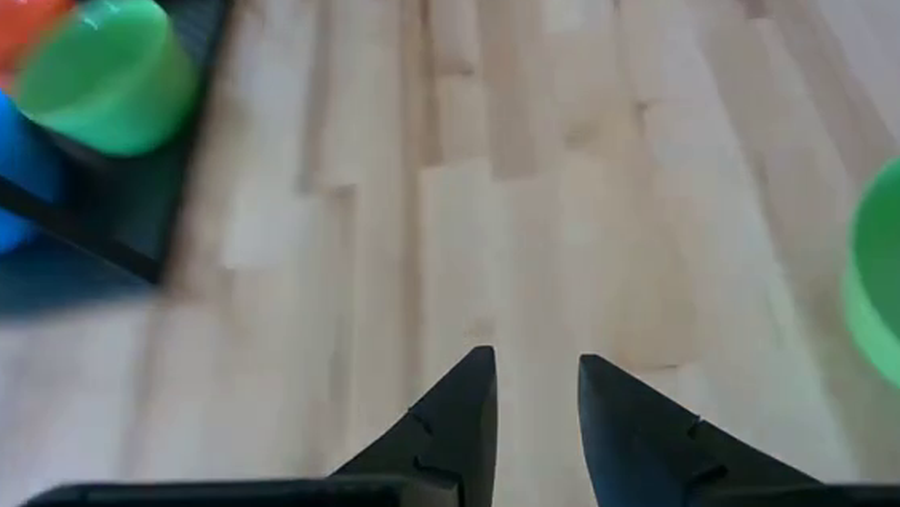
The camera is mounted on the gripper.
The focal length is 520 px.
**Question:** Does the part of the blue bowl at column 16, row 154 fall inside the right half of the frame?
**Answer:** no

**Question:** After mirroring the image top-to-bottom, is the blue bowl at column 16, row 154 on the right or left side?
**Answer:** left

